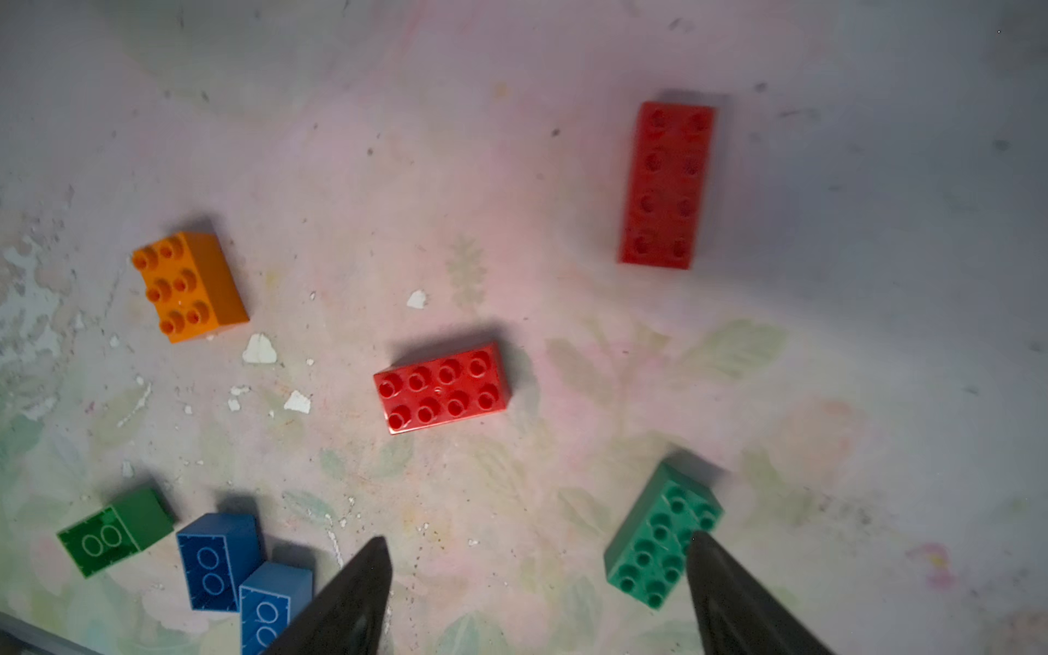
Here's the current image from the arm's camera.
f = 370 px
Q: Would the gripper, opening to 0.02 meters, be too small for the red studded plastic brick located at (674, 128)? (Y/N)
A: Y
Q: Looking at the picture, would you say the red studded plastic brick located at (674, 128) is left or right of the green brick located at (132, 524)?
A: Right
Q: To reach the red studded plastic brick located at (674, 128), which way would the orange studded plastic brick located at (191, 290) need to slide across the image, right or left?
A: Right
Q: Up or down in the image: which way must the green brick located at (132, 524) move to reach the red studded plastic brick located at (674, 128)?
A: Up
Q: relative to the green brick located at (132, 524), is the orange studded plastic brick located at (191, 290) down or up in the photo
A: Up
